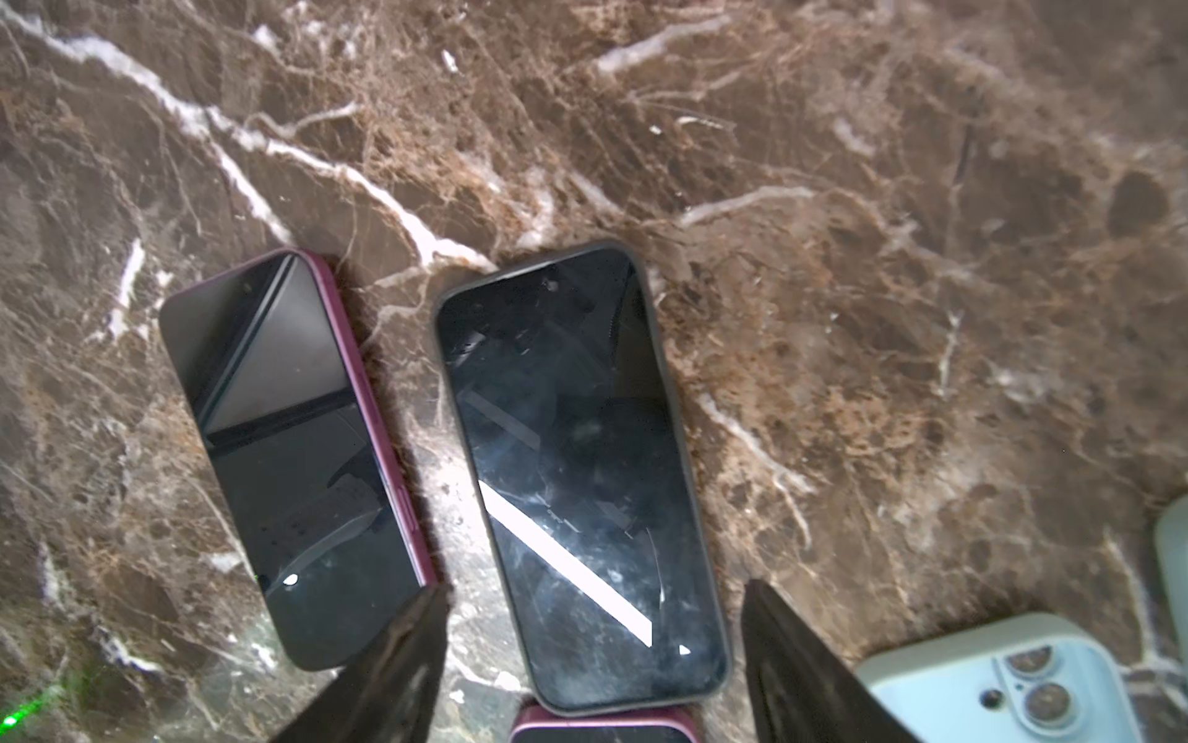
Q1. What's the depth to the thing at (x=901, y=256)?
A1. Estimated at 5.1in.

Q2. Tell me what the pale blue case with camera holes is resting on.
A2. The pale blue case is resting on a brown marble-patterned surface.

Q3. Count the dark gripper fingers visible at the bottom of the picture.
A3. Two

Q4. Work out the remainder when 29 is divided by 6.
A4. The remainder is 5, because 6 times 4 is 24 and 29 minus 24 is 5.

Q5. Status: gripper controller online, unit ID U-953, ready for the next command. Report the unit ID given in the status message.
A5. U-953

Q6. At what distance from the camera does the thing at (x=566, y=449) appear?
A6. Depth: 5.7in.

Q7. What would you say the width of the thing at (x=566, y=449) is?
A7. 2.9in, roughly.

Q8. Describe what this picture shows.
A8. A gripper is held over a brown, white-veined marble surface with dark-screened phones on it and a pale blue phone case in the lower right corner.

